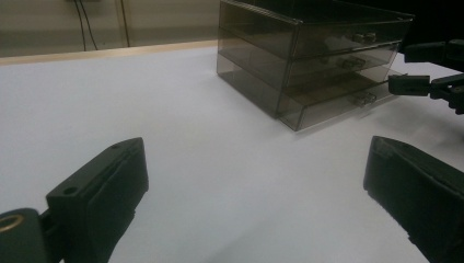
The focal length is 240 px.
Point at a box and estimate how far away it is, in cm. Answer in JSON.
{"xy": [312, 55], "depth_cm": 24.6}
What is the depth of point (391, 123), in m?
0.29
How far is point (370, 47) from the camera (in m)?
0.30
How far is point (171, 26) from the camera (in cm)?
135.9
